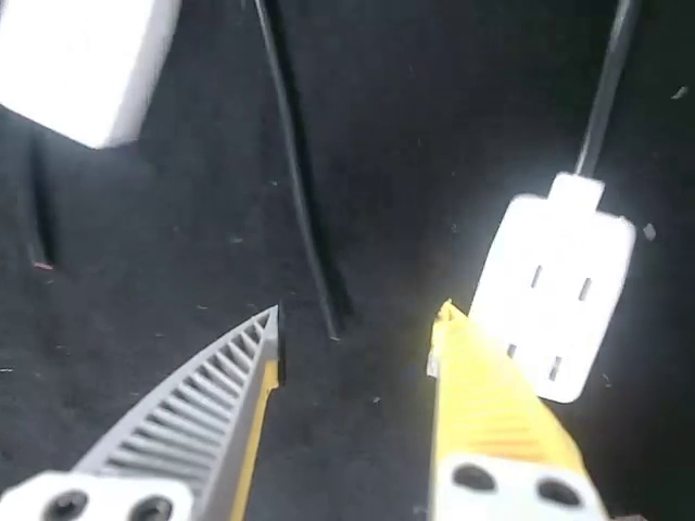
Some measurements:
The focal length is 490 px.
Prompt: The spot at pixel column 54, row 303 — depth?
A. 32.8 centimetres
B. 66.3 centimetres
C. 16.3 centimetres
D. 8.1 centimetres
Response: C

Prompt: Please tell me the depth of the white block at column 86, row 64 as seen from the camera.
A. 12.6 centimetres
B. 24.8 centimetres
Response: A

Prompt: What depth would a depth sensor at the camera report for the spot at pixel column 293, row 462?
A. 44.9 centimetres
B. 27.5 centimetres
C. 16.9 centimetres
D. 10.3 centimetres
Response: C

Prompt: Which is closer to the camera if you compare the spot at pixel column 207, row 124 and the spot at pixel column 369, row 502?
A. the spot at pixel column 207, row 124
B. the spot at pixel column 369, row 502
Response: A

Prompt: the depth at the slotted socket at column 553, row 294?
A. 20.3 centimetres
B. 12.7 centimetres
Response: B

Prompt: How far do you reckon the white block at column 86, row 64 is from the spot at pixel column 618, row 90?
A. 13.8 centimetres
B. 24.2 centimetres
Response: A

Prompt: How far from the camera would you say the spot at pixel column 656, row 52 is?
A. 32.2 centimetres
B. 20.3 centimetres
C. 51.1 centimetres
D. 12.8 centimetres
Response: D

